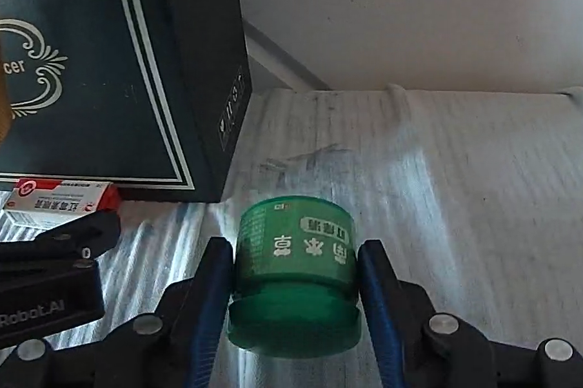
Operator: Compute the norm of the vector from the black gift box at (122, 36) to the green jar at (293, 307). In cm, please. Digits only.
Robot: 11.8
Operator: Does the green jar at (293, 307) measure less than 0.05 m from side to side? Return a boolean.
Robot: true
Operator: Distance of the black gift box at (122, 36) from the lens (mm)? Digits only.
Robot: 143
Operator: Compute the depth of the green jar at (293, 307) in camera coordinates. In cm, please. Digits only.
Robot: 10.2
